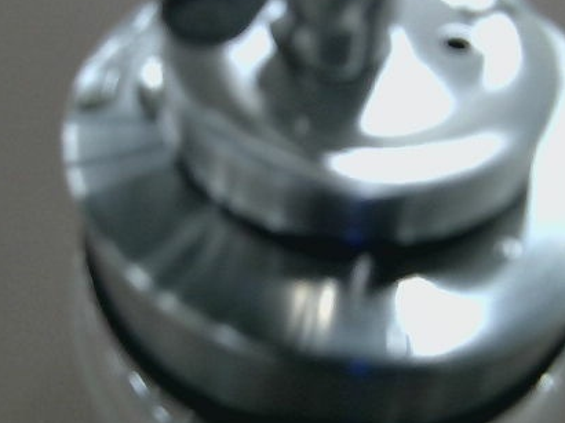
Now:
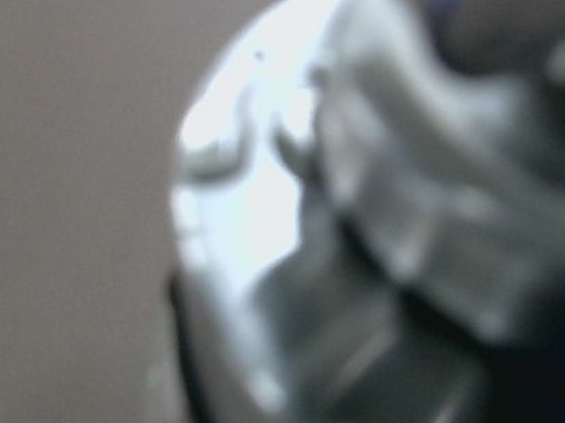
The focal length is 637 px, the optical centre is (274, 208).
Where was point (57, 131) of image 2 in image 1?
[60, 70]
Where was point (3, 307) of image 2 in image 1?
[11, 218]
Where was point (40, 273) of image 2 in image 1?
[44, 190]
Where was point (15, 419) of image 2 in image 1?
[21, 307]
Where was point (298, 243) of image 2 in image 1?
hidden
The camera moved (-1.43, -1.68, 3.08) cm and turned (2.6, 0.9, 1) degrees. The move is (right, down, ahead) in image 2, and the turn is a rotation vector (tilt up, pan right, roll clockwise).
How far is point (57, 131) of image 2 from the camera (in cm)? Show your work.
Same point in image 1: (60, 70)
Lens distortion: small
Corrected for the turn = (60, 70) rotated by (-2.6, -0.9, -1) degrees = (49, 103)
Shift in y = 103 - 131 = -28 px
Pixels from centre = 103 - 208 = -105 px
Depth = (focal length * move down - pixels from centre * move ahead) / shift = (637 * (-1.68) - (-105) * 3.08) / (-28) = (-1070.16 - (-323.4)) / (-28) = -746.76 / (-28) = 26.7 cm
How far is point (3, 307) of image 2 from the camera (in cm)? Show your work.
Same point in image 1: (11, 218)
Lens distortion: small
Corrected for the turn = (11, 218) rotated by (-2.6, -0.9, -1) degrees = (-1, 252)
Shift in y = 252 - 307 = -55 px
Pixels from centre = 252 - 208 = 44 px
Depth = (focal length * move down - pixels from centre * move ahead) / shift = (637 * (-1.68) - 44 * 3.08) / (-55) = (-1070.16 - 135.52) / (-55) = -1205.68 / (-55) = 21.9 cm
